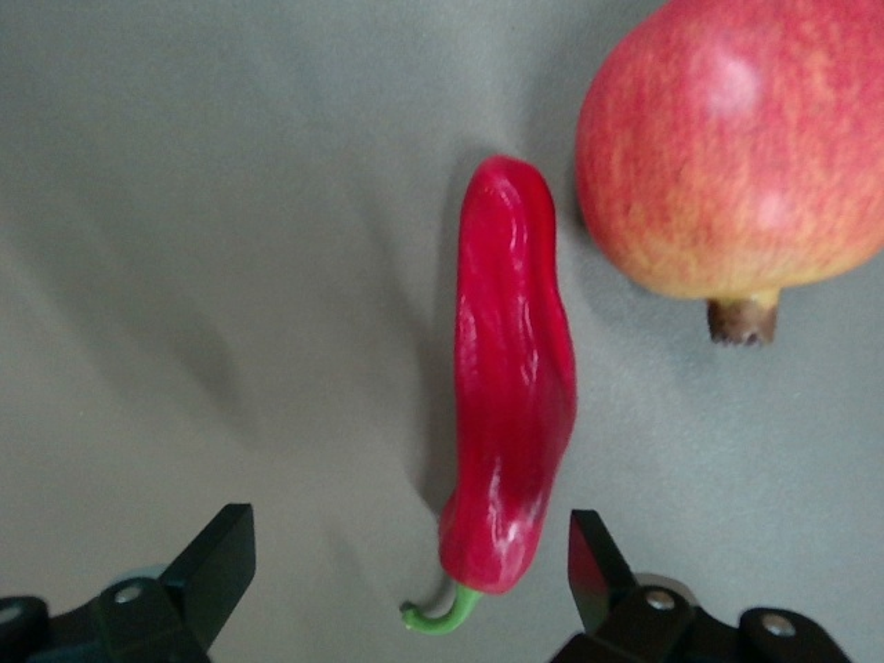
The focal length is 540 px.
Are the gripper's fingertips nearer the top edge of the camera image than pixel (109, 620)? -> Yes.
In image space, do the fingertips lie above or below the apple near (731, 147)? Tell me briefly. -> The fingertips appear below the apple near (731, 147) in the image.
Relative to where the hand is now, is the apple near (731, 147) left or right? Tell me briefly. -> The side of the gripper that the apple near (731, 147) is on is the right.
